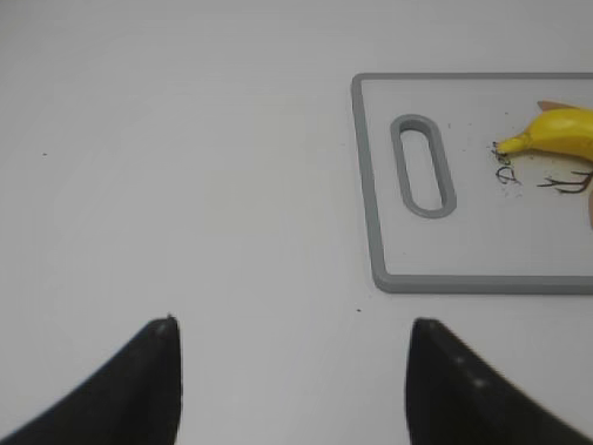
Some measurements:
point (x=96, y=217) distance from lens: 43 cm
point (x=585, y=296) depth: 39 cm
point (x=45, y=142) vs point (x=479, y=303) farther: Point (x=45, y=142)
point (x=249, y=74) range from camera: 54 cm
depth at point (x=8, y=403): 34 cm
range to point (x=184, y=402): 34 cm
